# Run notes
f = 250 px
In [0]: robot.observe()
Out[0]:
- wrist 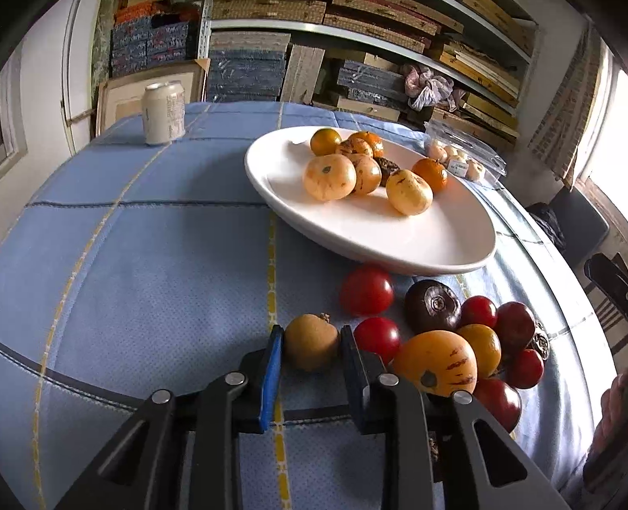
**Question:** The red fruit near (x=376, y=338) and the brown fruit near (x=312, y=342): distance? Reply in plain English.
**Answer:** ~1.3 inches

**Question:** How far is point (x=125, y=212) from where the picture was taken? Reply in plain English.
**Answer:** Somewhere near 6.8 inches.

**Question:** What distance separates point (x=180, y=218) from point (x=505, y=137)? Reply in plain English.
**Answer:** The distance is about 70.9 inches.

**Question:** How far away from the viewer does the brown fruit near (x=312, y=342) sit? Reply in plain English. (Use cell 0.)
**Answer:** Looks like 4.2 inches.

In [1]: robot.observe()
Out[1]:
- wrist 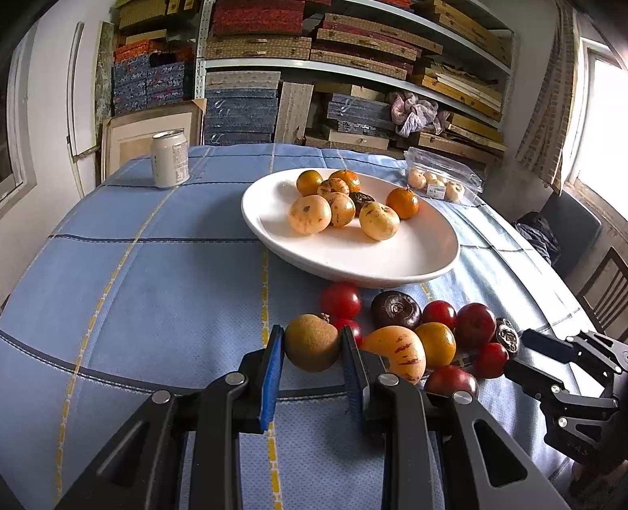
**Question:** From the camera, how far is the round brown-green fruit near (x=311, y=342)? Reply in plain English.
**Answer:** Maybe 4.2 inches.

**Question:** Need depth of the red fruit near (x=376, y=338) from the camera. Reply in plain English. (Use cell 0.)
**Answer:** Looks like 4.5 inches.

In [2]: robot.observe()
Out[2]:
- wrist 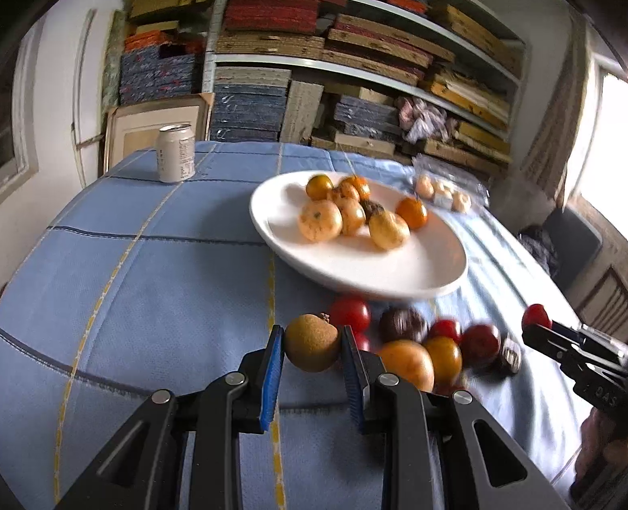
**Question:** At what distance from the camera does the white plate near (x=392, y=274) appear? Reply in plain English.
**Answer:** Close to 9.6 inches.

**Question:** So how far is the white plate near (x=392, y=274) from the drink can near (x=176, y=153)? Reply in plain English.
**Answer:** Roughly 13.4 inches.

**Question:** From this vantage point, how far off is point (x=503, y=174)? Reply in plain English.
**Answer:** Looks like 50.4 inches.

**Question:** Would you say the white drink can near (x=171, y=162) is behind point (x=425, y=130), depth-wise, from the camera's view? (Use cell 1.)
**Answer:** no

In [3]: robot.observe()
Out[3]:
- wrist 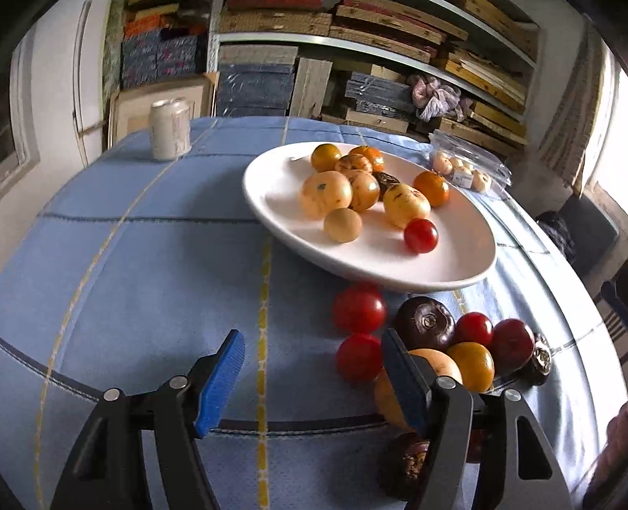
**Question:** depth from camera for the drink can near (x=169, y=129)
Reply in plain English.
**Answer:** 10.6 inches, roughly.

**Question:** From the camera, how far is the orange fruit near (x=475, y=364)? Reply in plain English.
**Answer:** Maybe 4.1 inches.

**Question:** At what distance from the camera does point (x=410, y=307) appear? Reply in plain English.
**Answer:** 5.7 inches, roughly.

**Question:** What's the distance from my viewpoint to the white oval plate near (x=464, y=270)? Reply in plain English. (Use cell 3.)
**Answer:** Roughly 7.2 inches from the viewpoint.

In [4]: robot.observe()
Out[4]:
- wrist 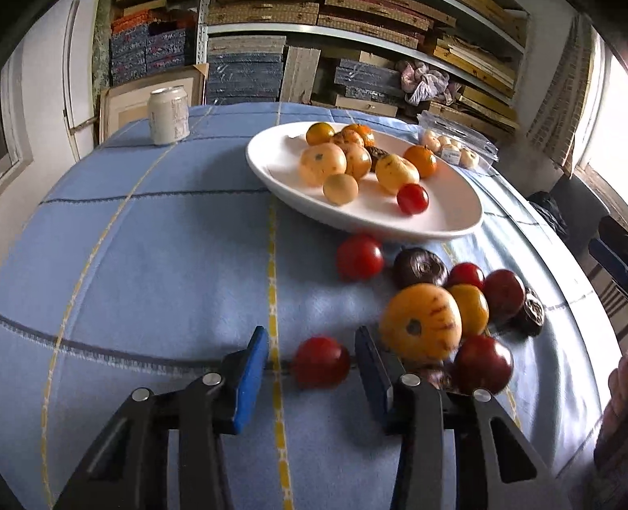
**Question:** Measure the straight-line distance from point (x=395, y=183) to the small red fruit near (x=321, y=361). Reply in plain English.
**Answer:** Just about 7.2 inches.

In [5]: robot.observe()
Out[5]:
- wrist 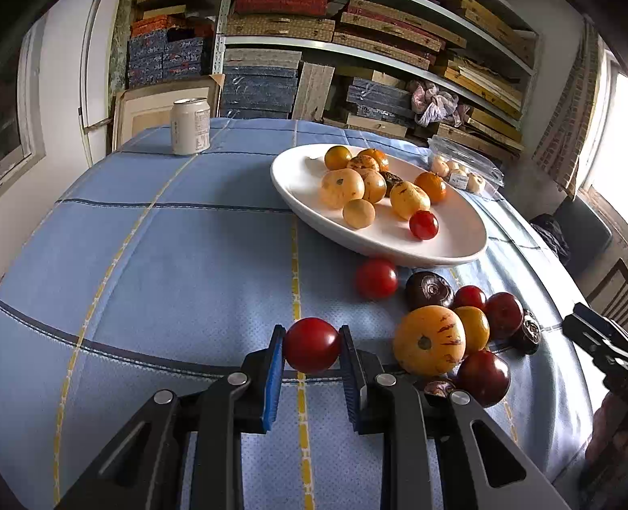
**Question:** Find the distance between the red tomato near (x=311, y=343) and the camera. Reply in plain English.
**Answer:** Close to 4.1 inches.

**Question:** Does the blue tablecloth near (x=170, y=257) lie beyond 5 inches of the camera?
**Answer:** yes

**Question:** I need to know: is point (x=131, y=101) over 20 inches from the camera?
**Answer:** yes

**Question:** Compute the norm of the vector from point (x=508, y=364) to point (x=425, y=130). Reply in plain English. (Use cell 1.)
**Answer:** It's about 54.4 inches.

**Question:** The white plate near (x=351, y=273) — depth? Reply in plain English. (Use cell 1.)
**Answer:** Maybe 7.1 inches.

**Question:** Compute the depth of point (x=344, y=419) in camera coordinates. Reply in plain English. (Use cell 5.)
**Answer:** I'd say 4.5 inches.

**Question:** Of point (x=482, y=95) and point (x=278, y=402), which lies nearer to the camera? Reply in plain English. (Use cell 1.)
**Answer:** Point (x=278, y=402) sits closer.

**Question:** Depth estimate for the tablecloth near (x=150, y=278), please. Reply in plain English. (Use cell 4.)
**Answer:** Around 5.7 inches.

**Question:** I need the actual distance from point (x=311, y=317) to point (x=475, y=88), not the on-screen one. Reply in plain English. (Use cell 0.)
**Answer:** Close to 63.8 inches.

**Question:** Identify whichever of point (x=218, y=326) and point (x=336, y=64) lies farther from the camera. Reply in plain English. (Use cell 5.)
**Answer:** Point (x=336, y=64), it's more distant.

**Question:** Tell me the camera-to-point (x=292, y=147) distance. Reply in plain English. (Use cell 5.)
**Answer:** About 16.2 inches.

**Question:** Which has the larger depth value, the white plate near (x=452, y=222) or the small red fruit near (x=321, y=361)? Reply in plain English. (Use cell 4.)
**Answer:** It's the white plate.

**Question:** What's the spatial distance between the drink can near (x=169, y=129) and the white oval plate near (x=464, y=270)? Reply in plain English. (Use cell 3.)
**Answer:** ~15.2 inches

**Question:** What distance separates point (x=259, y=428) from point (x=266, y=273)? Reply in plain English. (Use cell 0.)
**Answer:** Looks like 4.2 inches.

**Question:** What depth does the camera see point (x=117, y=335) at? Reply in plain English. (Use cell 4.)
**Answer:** Somewhere near 4.3 inches.

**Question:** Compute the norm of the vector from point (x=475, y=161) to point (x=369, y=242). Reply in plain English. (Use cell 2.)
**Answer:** Straight line: 56.9 inches.

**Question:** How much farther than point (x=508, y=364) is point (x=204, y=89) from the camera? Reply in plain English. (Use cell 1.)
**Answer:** Just about 34.3 inches.

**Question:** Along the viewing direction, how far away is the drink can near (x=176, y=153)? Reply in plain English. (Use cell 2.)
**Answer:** About 12.1 inches from the camera.

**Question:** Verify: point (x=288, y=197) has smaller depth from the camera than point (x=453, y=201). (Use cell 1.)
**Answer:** yes

